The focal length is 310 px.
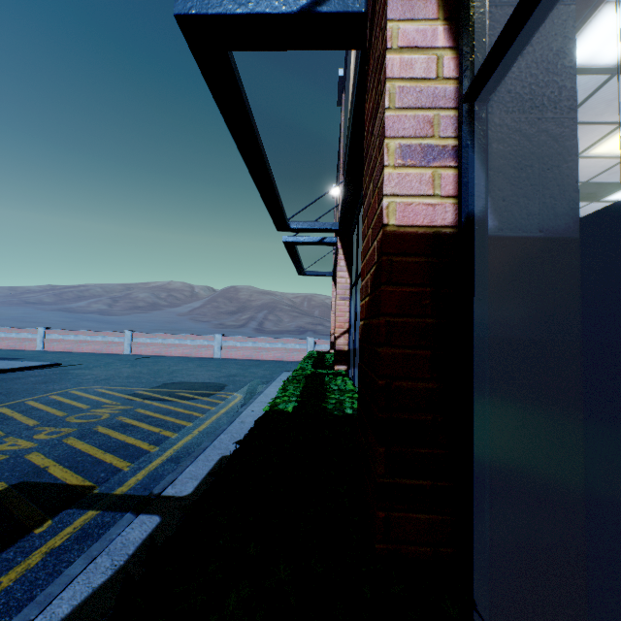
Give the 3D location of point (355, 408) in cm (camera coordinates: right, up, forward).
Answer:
(45, -99, 313)

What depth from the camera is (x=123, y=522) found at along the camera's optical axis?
9.57 feet

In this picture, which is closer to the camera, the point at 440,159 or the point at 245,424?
the point at 440,159

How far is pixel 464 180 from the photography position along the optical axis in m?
1.11

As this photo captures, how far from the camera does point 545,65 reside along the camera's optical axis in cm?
116

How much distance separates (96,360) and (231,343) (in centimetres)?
724

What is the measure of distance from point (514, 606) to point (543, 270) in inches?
45.4

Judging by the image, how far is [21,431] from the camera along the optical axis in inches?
218

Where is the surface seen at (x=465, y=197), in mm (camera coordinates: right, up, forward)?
(549, 401, 1102)

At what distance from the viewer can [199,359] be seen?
1866 cm

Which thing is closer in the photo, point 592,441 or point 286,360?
point 592,441

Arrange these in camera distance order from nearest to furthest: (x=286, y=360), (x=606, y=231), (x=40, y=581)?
(x=606, y=231) → (x=40, y=581) → (x=286, y=360)

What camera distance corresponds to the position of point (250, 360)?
63.0ft

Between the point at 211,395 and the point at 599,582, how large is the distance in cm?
901

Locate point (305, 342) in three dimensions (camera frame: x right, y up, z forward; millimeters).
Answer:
(-343, -2025, 19938)

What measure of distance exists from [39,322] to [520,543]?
9920 centimetres

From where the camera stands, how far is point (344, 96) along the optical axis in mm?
6508

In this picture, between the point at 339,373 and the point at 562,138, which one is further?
the point at 339,373

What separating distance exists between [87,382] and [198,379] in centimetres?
343

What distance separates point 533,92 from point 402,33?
542 mm

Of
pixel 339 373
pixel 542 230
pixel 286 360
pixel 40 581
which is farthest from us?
pixel 286 360

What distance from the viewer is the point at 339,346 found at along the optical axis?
6.18 m

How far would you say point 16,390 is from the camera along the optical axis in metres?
8.72
